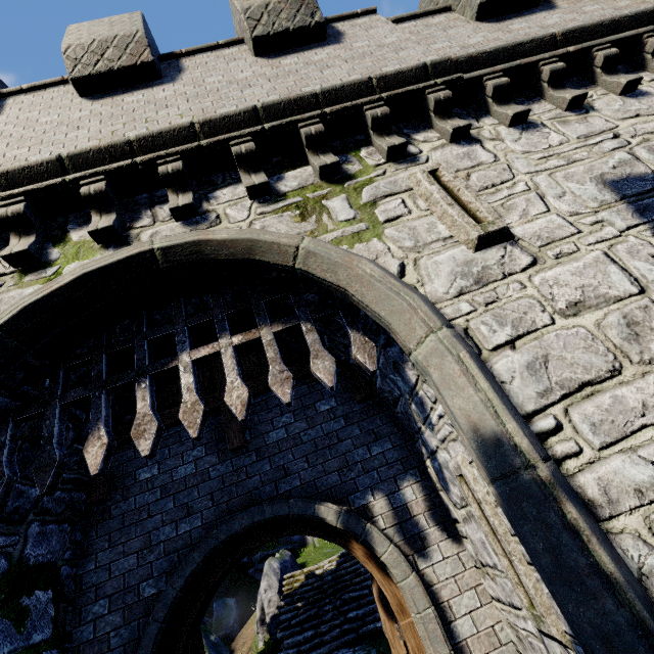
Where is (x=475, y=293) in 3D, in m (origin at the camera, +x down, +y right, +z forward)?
(-0.33, 1.50, 3.29)

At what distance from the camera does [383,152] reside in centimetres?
461

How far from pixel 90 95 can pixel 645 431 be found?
8.40m

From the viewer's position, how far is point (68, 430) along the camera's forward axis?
14.3 feet

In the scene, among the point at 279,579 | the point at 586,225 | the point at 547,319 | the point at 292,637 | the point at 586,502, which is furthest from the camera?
the point at 279,579

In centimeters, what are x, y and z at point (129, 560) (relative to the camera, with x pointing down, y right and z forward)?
(318, -269, 445)

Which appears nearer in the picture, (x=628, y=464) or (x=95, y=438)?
(x=628, y=464)

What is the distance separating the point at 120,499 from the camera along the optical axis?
16.0 feet

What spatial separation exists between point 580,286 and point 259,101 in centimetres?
486

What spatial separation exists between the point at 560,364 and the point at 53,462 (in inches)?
194

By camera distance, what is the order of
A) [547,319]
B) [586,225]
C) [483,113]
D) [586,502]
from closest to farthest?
[586,502] < [547,319] < [586,225] < [483,113]

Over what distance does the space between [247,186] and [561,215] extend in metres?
3.81

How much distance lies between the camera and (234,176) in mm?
4734

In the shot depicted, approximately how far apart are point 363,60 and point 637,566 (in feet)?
22.5

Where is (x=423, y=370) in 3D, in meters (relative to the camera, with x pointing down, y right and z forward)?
(0.39, 0.86, 2.92)

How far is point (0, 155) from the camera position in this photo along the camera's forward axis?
4.57 meters

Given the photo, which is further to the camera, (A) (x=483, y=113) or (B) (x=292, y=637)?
(B) (x=292, y=637)

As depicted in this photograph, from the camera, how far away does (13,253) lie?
388 centimetres

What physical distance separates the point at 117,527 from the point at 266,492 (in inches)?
85.4

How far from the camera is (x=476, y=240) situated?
3561 mm

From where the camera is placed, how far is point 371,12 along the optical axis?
6.49 metres

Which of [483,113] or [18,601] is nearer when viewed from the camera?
[18,601]

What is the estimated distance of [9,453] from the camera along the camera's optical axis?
3457 mm
